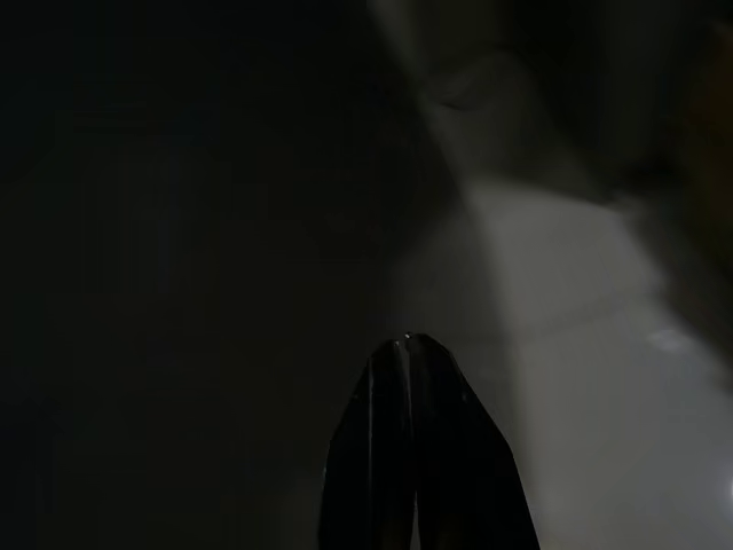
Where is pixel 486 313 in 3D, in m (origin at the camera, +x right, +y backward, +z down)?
(0.219, -0.853, 0.080)

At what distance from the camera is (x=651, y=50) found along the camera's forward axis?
79.0cm

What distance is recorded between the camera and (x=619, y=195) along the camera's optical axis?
34.43 inches

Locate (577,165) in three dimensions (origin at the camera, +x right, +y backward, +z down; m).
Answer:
(0.399, -0.876, -0.197)

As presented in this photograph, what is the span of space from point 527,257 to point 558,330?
0.524 ft

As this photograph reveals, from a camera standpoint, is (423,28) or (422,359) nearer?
(422,359)

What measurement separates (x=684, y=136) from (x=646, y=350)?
37.2 centimetres

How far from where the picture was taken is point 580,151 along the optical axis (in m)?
0.86

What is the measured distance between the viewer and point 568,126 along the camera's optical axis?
0.85 meters

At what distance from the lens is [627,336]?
80.9 cm

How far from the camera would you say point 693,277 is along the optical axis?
801 mm

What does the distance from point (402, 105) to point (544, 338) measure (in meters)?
0.49

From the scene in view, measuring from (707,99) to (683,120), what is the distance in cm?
5.0

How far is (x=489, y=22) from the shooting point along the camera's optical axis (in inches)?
31.54

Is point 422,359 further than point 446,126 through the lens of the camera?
No

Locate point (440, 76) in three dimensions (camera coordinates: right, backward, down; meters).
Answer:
(0.134, -0.844, -0.352)

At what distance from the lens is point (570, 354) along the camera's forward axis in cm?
83.0

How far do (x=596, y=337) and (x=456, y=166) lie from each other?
399mm

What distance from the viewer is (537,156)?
34.71 inches

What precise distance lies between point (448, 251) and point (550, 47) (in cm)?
40.1
